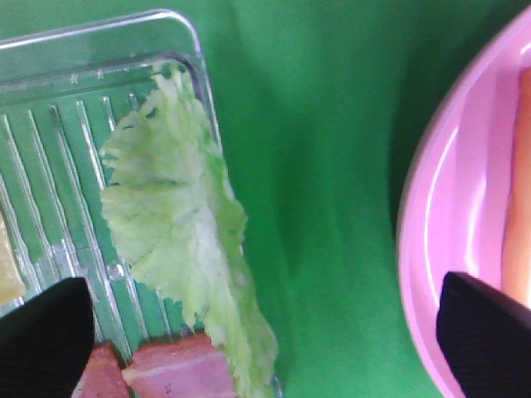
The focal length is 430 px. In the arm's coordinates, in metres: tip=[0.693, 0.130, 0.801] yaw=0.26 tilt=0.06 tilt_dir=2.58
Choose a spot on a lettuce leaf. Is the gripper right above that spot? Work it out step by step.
Lettuce leaf: pixel (175, 218)
Spot straight below the gripper: (268, 214)
Error right in the picture ≈ -0.037 m
Error up in the picture ≈ 0.002 m
Picture right, in the arm's axes = (cos(yaw), sin(yaw)) = (cos(0.26), sin(0.26)) = (0.966, 0.257)
Picture up, in the arm's axes = (-sin(yaw), cos(yaw)) = (-0.257, 0.966)
Move = error right · picture right + error up · picture up = -0.037 · (0.966, 0.257) + 0.002 · (-0.257, 0.966) = (-0.036, -0.008) m
Goal = tip + move = (0.693, 0.130) + (-0.036, -0.008) = (0.657, 0.122) m
Distance to move = √((-0.036)² + (-0.008)²) = 0.037 m
Lined up (within 0.02 m)? 0.037 ≥ 0.02, so no
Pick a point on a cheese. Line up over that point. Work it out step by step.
Cheese: pixel (4, 284)
Spot straight below the gripper: (268, 214)
Error right in the picture ≈ -0.115 m
Error up in the picture ≈ -0.035 m
Picture right, in the arm's axes = (cos(yaw), sin(yaw)) = (cos(0.26), sin(0.26)) = (0.966, 0.257)
Picture up, in the arm's axes = (-sin(yaw), cos(yaw)) = (-0.257, 0.966)
Move = error right · picture right + error up · picture up = -0.115 · (0.966, 0.257) + (-0.035) · (-0.257, 0.966) = (-0.102, -0.063) m
Goal = tip + move = (0.693, 0.130) + (-0.102, -0.063) = (0.591, 0.067) m
Distance to move = √((-0.102)² + (-0.063)²) = 0.120 m
Lined up before the move (within 0.02 m)? 0.120 ≥ 0.02, so no
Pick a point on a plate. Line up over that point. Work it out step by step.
Plate: pixel (454, 202)
Spot straight below the gripper: (268, 214)
Error right in the picture ≈ 0.074 m
Error up in the picture ≈ 0.011 m
Picture right, in the arm's axes = (cos(yaw), sin(yaw)) = (cos(0.26), sin(0.26)) = (0.966, 0.257)
Picture up, in the arm's axes = (-sin(yaw), cos(yaw)) = (-0.257, 0.966)
Move = error right · picture right + error up · picture up = 0.074 · (0.966, 0.257) + 0.011 · (-0.257, 0.966) = (0.069, 0.030) m
Goal = tip + move = (0.693, 0.130) + (0.069, 0.030) = (0.762, 0.160) m
Distance to move = √(0.069² + 0.030²) = 0.075 m
Lined up before the move (within 0.02 m)? 0.075 ≥ 0.02, so no
